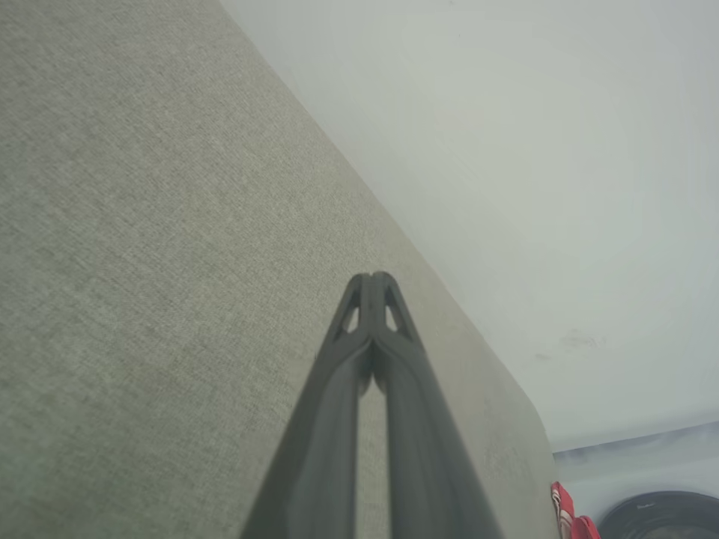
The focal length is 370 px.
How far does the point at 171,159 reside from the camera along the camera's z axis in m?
0.207

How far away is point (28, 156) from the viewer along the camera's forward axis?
0.495 feet

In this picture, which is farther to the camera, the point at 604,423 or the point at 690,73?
the point at 604,423

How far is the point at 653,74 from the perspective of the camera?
1.571ft

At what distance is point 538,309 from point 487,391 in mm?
413

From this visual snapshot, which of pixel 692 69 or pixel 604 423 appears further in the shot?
pixel 604 423

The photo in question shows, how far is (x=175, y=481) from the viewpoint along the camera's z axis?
151 mm

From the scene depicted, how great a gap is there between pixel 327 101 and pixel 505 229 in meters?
0.390

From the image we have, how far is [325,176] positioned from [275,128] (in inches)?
2.37

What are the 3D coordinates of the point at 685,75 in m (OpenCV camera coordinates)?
(0.477, -0.284, 0.473)

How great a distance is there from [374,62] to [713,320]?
0.885 m

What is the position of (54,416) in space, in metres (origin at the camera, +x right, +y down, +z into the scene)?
(-0.104, 0.050, 0.129)

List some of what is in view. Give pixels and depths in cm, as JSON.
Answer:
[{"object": "white washing machine", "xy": [696, 479], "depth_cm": 81.1}, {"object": "shirt", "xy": [564, 513], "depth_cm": 50.2}]

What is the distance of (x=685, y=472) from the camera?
0.834 m

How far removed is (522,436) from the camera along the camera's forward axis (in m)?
0.482

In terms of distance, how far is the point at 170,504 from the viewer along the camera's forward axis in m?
0.148

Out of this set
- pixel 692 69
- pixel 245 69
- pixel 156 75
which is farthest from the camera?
pixel 692 69

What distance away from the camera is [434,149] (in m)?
0.598
